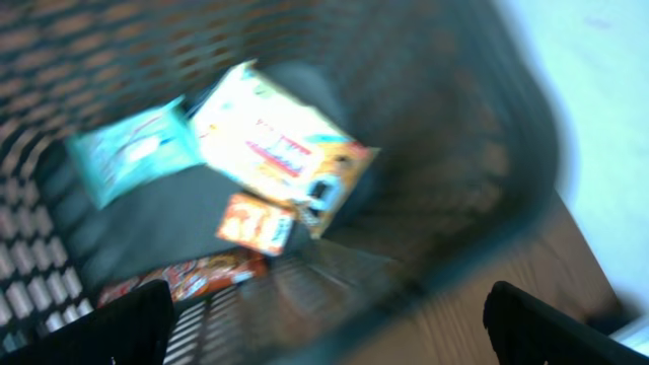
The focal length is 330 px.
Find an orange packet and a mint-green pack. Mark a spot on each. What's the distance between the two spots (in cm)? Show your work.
Orange packet: pixel (258, 222), depth ≈ 37.9 cm
Mint-green pack: pixel (138, 150), depth ≈ 36.2 cm
Gap across the image ≈ 15.3 cm
Depth gap = 37.9 - 36.2 = 1.7 cm
Straight-line distance = √(gap across the image² + depth gap²) = √(15.3² + 1.7²) = 15.4 cm
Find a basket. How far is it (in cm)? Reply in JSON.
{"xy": [407, 66], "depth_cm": 32.0}
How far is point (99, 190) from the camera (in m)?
0.359
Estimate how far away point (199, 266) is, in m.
0.357
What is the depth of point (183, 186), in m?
0.395
